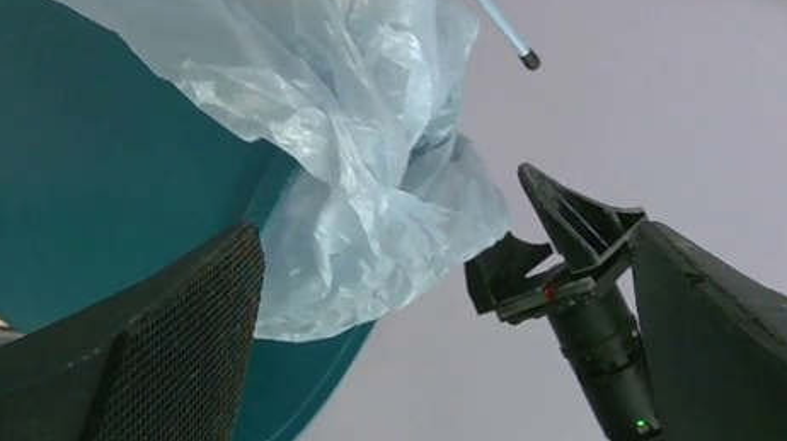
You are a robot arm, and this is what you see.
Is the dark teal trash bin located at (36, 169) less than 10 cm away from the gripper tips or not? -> No
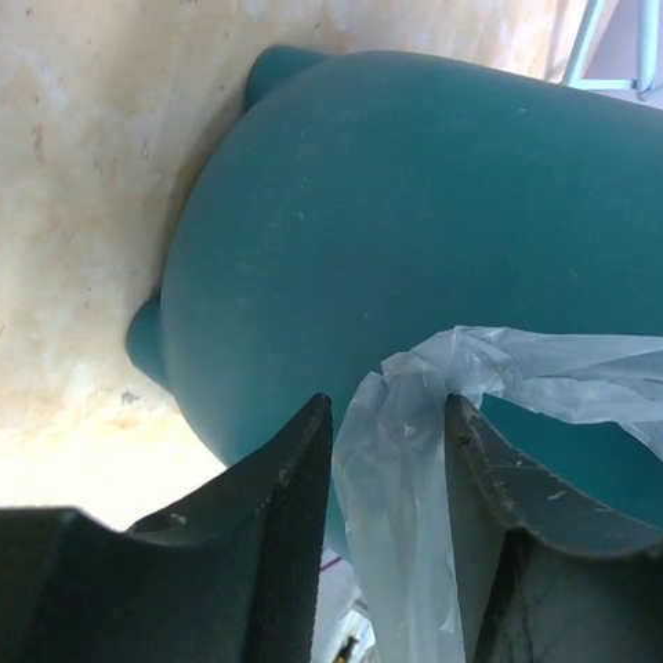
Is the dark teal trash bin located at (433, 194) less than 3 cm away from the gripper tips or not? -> No
